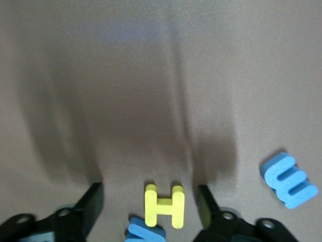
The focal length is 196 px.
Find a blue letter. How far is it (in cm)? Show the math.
Position in the image: (146, 232)
Endpoints: (128, 229), (163, 229)
Size in pixels = 163 − 128 = 35 px
Real size ≈ 2.8 cm
Depth = focal length × real size / size in pixels = 196 × 2.8 / 35 = 15.7 cm
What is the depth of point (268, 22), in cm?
11.9
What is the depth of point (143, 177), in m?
0.148
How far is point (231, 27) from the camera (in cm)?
12.1
